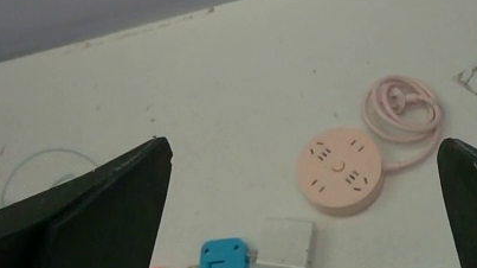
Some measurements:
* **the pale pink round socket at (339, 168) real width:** 98 millimeters.
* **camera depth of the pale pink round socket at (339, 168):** 538 millimeters.
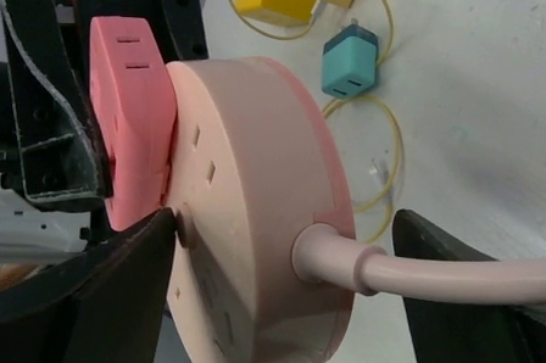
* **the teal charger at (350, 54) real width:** 44 millimeters.
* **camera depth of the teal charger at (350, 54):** 356 millimeters.
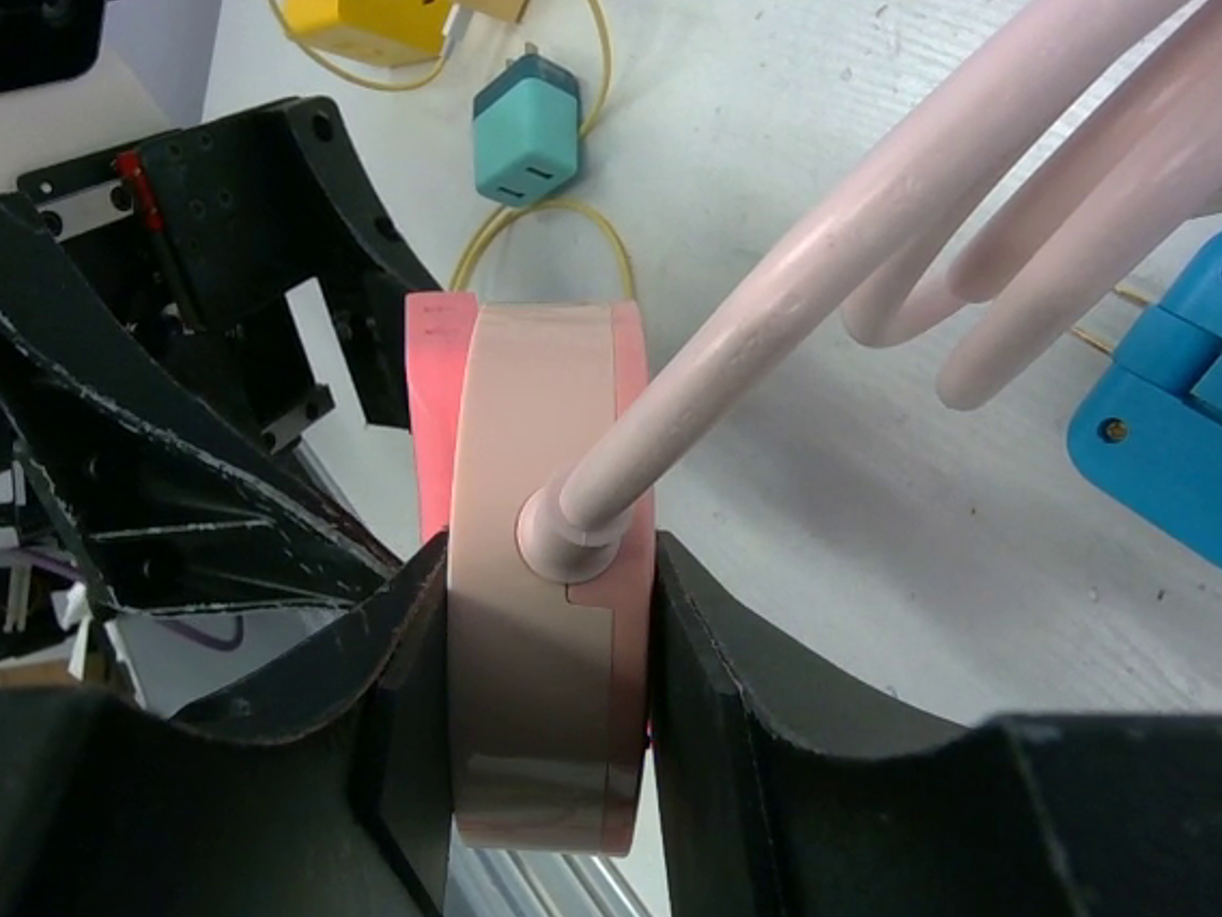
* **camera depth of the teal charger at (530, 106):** 318 millimeters.
